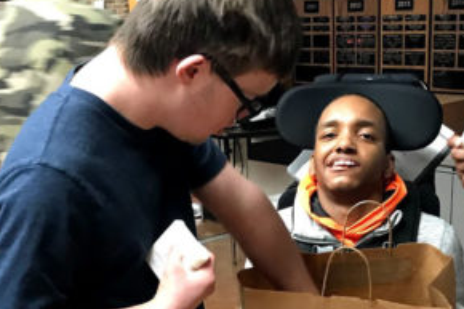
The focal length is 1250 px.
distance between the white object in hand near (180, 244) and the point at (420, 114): 1.06 m
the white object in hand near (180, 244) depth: 2.07 m
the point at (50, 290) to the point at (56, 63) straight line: 0.95 m
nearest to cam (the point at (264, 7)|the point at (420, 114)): the point at (264, 7)
